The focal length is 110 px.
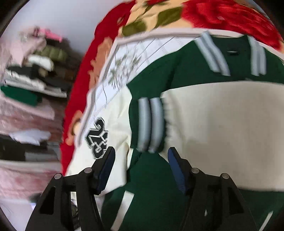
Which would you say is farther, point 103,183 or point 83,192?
point 103,183

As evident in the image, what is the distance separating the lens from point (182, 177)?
6.6cm

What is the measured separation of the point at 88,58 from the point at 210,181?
66.9cm

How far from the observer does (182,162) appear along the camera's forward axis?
79 mm

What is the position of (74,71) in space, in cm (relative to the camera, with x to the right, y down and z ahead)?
(-113.5, -80.9, 139.8)

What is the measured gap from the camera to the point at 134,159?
0.186 metres

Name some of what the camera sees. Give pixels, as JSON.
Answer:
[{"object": "floral blanket", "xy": [221, 14]}, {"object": "striped cuff", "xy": [150, 124]}, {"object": "varsity jacket", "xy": [186, 74]}]

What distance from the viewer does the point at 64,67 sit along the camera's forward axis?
4.020 ft

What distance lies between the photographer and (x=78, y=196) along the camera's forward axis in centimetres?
4.2

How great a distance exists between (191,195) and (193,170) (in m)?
0.023

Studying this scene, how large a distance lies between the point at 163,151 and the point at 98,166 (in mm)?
115

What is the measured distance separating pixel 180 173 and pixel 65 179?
0.283ft

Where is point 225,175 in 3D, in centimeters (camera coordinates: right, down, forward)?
(6.0, 4.1, 5.4)

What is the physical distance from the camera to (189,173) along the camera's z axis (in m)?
0.066

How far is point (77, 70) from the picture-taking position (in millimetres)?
1427

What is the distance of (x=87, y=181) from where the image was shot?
56 millimetres
